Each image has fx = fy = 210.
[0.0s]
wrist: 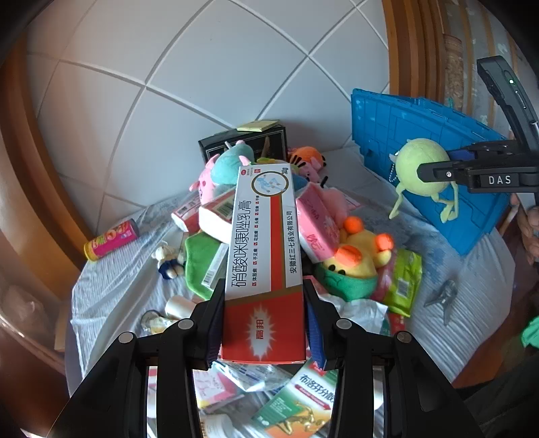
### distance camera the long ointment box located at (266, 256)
about 10.7 centimeters

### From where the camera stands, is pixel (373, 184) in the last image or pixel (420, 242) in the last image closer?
pixel (420, 242) in the last image

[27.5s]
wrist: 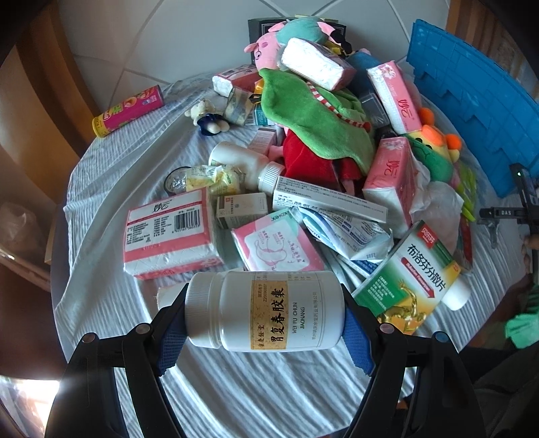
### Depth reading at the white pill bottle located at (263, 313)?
about 8.6 centimeters

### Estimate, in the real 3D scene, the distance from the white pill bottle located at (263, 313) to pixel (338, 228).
about 12.2 centimeters

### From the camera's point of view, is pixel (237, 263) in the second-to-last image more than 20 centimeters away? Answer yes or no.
no

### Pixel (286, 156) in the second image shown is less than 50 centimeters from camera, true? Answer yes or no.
yes

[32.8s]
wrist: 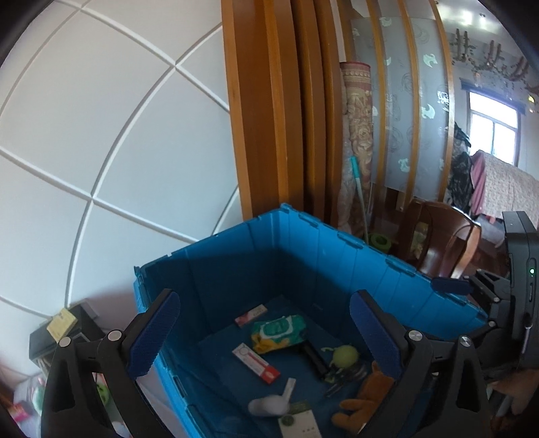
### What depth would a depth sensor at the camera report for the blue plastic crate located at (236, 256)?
about 51.3 centimeters

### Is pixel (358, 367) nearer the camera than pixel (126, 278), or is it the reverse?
pixel (358, 367)

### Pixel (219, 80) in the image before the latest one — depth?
about 38.5 centimeters

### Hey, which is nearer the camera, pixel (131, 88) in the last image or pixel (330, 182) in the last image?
pixel (131, 88) in the last image

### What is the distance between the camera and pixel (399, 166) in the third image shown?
about 106.7 centimeters

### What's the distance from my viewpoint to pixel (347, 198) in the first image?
about 50.9 centimeters

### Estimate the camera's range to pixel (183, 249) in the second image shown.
about 20.0 centimeters

